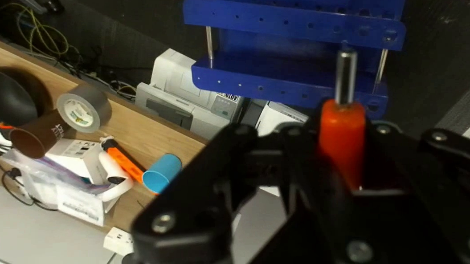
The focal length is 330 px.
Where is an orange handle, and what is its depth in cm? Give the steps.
Pixel: (343, 140)
Edge pixels: (318, 142), (364, 146)
Size in the image = √((364 - 318)² + (146 - 142)²) = 46 px
Real size ≈ 1.8 cm
Depth = focal length · real size / size in the image = 330 · 1.8 / 46 = 12.9 cm
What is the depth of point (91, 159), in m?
0.964
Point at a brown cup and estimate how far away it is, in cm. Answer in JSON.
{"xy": [44, 134], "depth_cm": 81.3}
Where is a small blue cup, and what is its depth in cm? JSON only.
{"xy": [166, 169], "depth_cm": 97.3}
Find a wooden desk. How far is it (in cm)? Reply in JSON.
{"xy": [142, 134], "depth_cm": 97.8}
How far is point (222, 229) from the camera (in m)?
0.086
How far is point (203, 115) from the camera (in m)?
1.383
